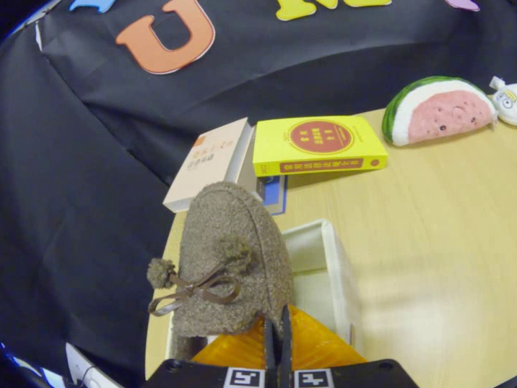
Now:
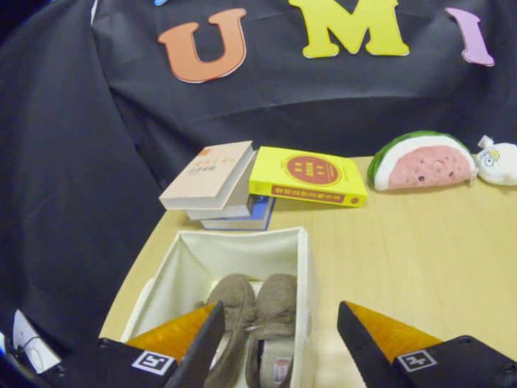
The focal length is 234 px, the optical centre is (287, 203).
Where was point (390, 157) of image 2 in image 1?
[404, 109]
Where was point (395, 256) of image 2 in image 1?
[433, 221]
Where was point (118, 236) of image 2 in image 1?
[139, 244]
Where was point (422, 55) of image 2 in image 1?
[405, 2]
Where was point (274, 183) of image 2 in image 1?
[281, 161]
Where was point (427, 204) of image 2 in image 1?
[453, 156]
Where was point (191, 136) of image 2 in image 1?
[183, 126]
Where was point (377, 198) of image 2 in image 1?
[399, 155]
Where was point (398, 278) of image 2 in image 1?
[440, 247]
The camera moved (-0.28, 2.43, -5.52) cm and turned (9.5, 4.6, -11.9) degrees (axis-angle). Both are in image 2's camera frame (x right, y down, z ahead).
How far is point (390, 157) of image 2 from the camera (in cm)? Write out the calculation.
In image 1: (404, 109)
Lens distortion: too large to triangulate
Depth ≈ 50.4 cm
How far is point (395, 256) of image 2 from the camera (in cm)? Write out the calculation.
In image 1: (433, 221)
Lens distortion: too large to triangulate
Depth ≈ 38.9 cm
